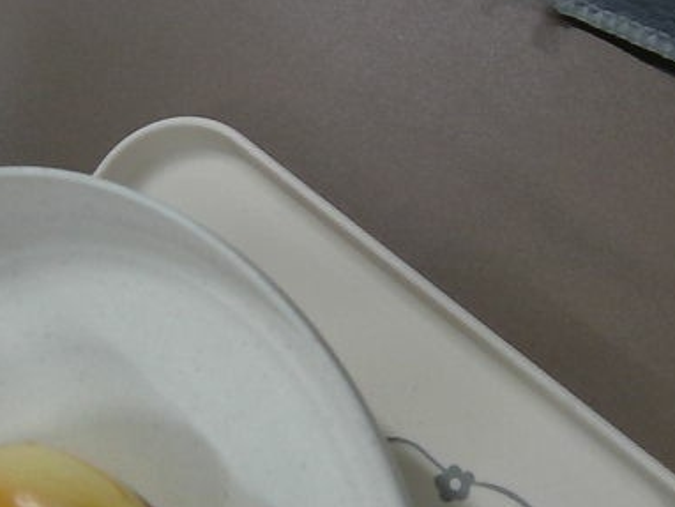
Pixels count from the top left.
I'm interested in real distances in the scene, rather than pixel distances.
Going straight from pixel (576, 318) to pixel (626, 497) covers 48mm.
The z-distance from the camera to pixel (576, 318) is 225mm.
The estimated depth of pixel (626, 497) from the camera is 213mm.
In this image, the depth of pixel (488, 318) is roughly 233mm.
Pixel (278, 62) lies at roughly 265mm from the camera.
Pixel (530, 460) has a depth from the camera of 223mm.
The distance between the lens and pixel (228, 393) is 184mm.
